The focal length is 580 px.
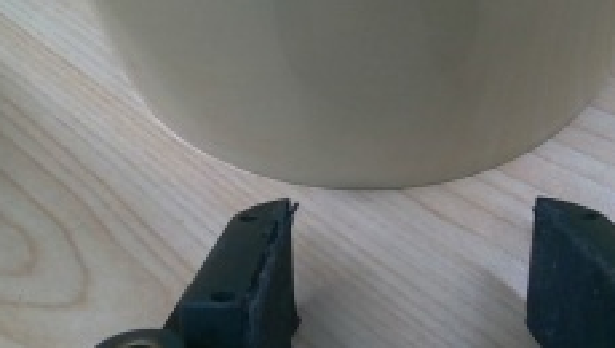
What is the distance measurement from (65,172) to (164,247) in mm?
31

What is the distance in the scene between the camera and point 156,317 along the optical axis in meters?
0.111

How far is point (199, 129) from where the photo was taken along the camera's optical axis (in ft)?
0.410

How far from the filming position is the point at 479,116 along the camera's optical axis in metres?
0.107

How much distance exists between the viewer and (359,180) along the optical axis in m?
0.120

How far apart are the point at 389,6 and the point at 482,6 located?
0.047ft

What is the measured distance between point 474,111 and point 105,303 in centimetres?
7.8

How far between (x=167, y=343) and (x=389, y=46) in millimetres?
53

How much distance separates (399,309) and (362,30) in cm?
5.2

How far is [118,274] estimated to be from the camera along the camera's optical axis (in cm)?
11.7

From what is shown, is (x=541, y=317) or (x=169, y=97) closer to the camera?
(x=541, y=317)

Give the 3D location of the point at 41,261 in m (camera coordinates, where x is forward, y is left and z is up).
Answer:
(0.121, 0.053, -0.017)

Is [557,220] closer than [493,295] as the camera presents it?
Yes

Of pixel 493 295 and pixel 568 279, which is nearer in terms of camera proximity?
pixel 568 279

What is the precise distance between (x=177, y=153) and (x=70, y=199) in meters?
0.024

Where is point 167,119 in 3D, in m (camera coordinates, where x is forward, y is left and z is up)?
(0.133, 0.031, 0.012)

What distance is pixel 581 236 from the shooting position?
0.075 metres

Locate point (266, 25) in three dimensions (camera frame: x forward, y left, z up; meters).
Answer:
(0.089, 0.006, 0.022)

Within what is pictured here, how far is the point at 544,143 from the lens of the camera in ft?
0.416

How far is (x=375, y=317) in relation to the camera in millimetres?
107

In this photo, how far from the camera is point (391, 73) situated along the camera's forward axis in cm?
9.4
